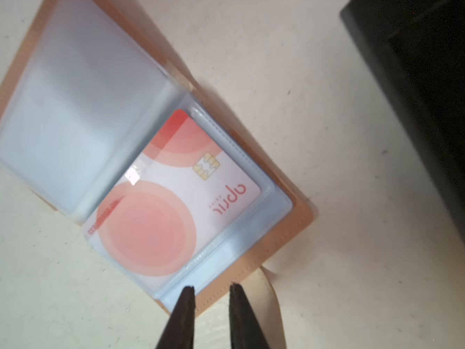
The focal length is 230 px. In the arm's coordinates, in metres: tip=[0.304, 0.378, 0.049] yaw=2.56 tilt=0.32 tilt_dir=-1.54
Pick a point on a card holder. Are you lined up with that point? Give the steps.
Card holder: at (92, 89)
Going straight down, the gripper lands at: (219, 256)
Gap right in the image ≈ -0.062 m
Gap up in the image ≈ 0.079 m
Image right, in the arm's axes = (cos(yaw), sin(yaw)) = (cos(2.56), sin(2.56)) = (-0.836, 0.549)
Image up, in the arm's axes = (-sin(yaw), cos(yaw)) = (-0.549, -0.836)
Move = gap right * image right + gap up * image up = -0.062 * (-0.836, 0.549) + 0.079 * (-0.549, -0.836) = (0.008, -0.100) m
New position = tip + move = (0.304, 0.378) + (0.008, -0.100) = (0.312, 0.278) m
Distance to move = sqrt(0.008^2 + (-0.100)^2) = 0.100 m
Lined up (within 0.02 m)? 0.100 >= 0.02, so no
